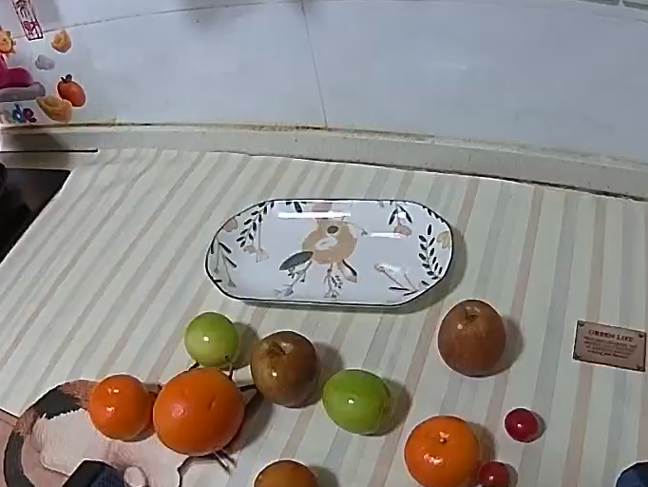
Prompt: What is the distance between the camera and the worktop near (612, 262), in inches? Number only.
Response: 24

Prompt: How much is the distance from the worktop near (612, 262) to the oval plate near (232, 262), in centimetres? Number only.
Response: 43

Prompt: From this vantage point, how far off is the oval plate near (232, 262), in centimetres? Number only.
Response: 66

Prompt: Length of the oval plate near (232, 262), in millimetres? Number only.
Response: 280

